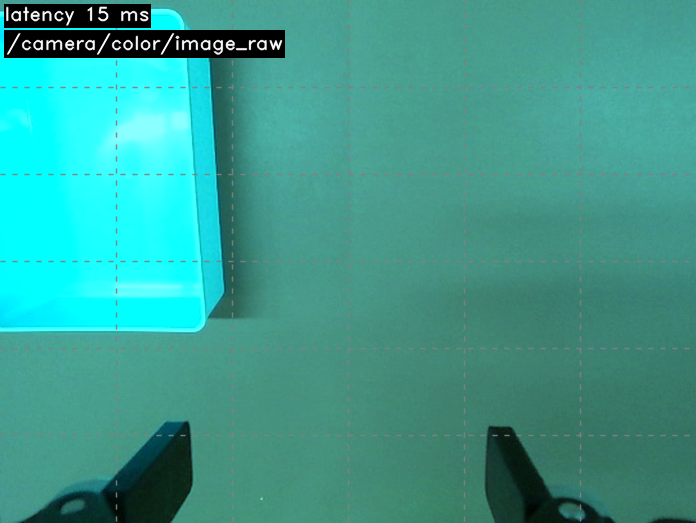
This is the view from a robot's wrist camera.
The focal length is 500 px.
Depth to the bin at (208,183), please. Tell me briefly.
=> Around 0.576 metres.
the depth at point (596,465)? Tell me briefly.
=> About 0.658 metres.
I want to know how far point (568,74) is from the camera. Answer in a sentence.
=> It's 0.563 metres away.
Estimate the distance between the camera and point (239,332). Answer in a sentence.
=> Its depth is about 0.651 metres.
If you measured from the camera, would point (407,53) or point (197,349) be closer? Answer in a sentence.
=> Point (407,53) is closest.
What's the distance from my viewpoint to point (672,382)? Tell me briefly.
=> Approximately 0.628 metres.
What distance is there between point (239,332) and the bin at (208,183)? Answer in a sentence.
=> I get 0.196 metres.
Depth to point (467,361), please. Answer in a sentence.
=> It's 0.639 metres away.
